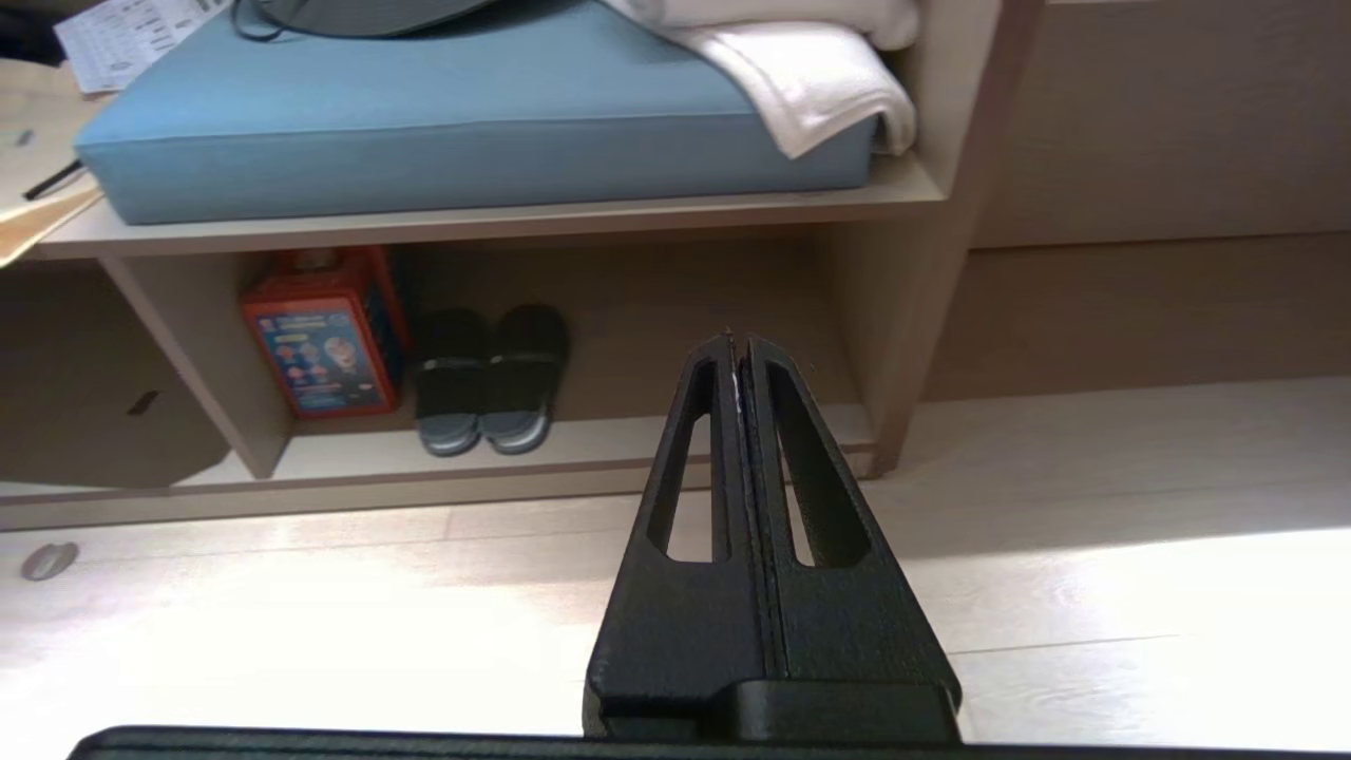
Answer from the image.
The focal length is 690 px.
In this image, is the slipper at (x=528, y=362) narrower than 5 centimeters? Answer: Nope.
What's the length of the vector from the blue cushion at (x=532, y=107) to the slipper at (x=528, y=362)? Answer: About 42.6 centimeters.
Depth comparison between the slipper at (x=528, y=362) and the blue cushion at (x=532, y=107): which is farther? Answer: The slipper.
